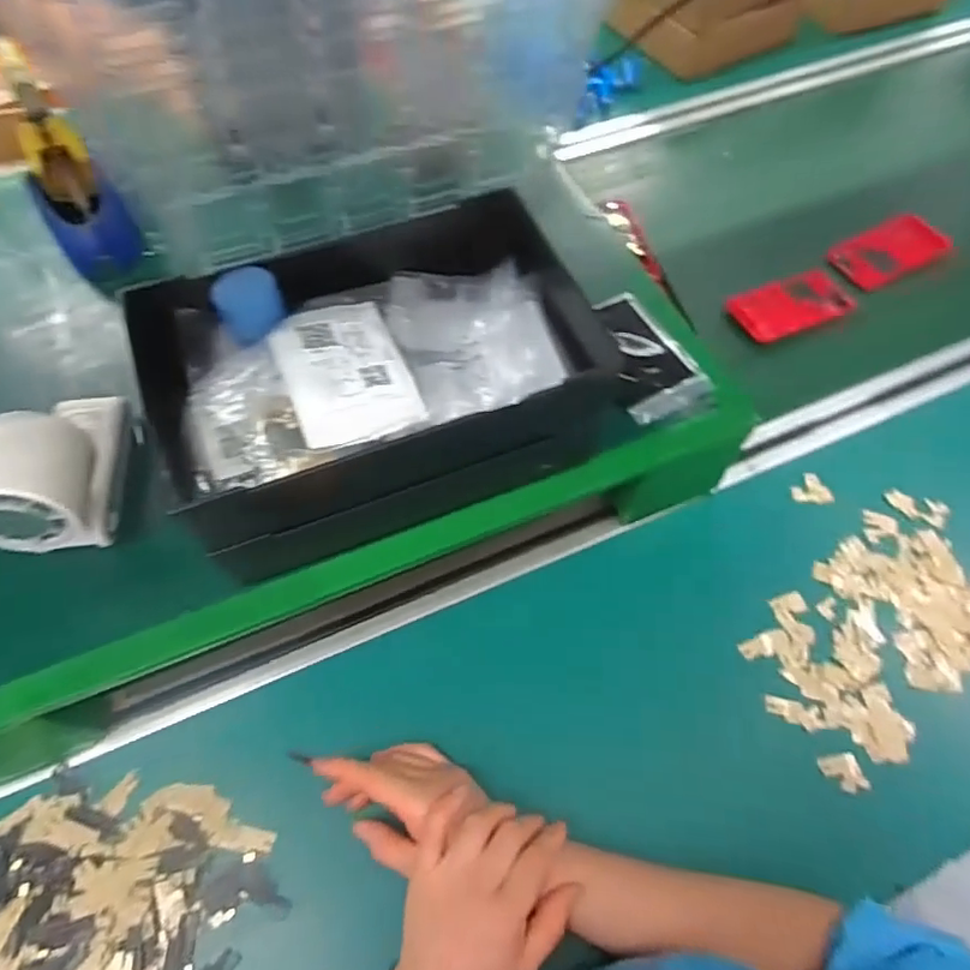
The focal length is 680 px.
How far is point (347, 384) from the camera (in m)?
0.388
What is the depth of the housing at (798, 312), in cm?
68.9
